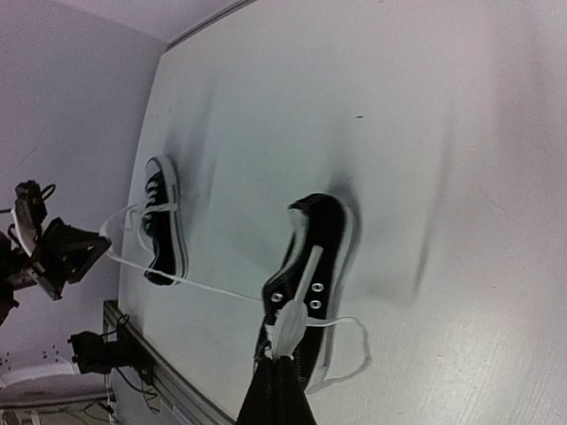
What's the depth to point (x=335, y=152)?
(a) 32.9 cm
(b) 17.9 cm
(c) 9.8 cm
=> (a)
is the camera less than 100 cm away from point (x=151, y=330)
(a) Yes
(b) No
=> (a)
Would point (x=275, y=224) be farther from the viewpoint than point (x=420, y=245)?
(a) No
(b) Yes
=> (b)
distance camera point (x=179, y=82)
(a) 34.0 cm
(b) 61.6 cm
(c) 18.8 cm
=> (b)
